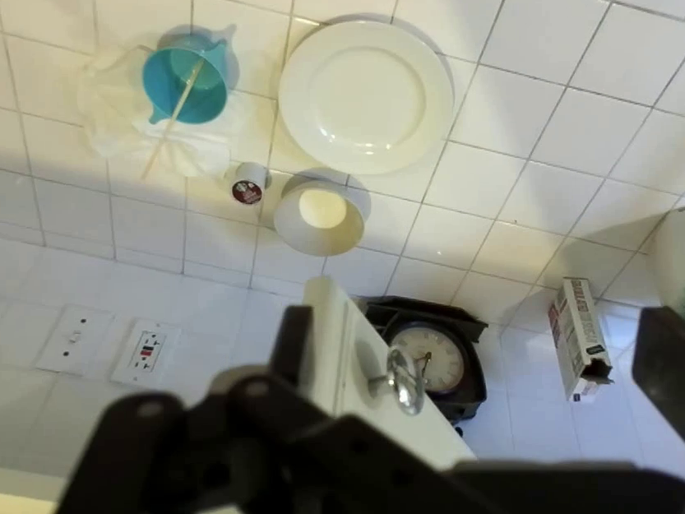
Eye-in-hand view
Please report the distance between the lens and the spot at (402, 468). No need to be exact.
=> Around 0.09 meters.
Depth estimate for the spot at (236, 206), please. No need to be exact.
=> Its depth is about 0.89 meters.
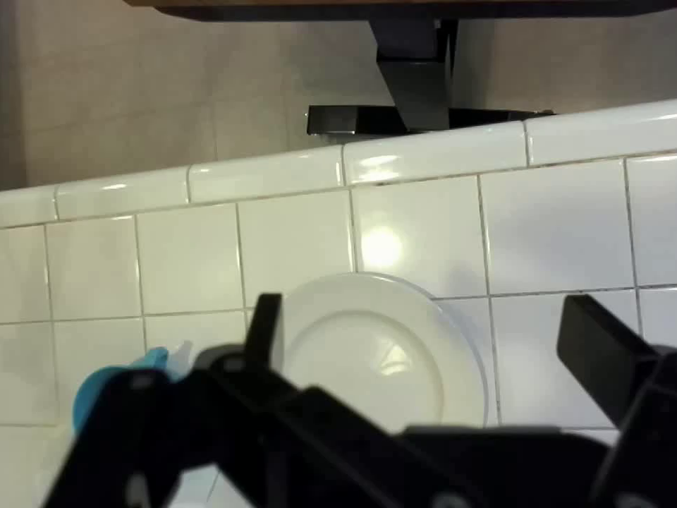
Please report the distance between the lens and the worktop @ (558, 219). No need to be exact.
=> Around 0.43 meters.
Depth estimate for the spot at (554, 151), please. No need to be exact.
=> Its depth is about 0.43 meters.
